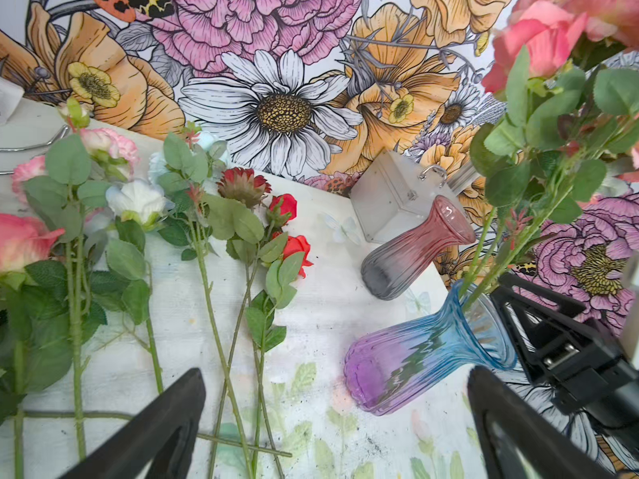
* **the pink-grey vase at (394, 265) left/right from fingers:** Right by 0.11 m
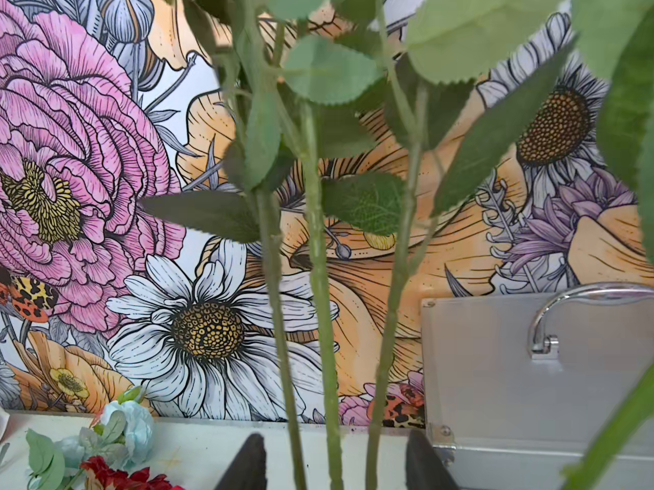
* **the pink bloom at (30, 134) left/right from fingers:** Left by 0.32 m
